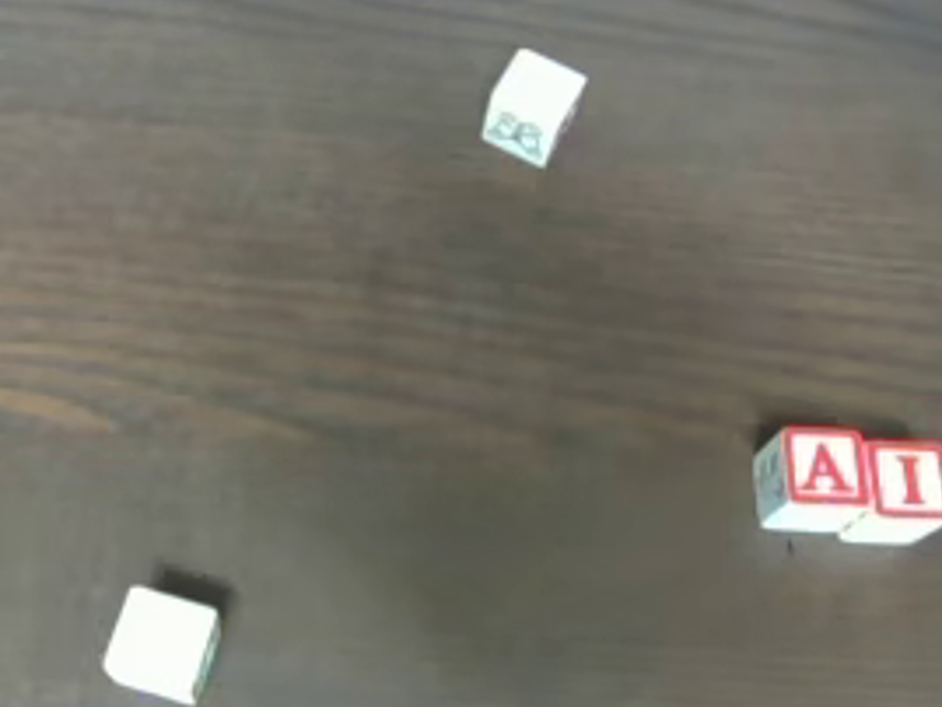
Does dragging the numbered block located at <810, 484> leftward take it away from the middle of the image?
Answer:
No
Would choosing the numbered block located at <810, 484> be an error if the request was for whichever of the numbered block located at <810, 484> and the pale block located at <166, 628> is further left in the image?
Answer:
Yes
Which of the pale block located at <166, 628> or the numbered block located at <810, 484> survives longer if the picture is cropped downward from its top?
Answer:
The pale block
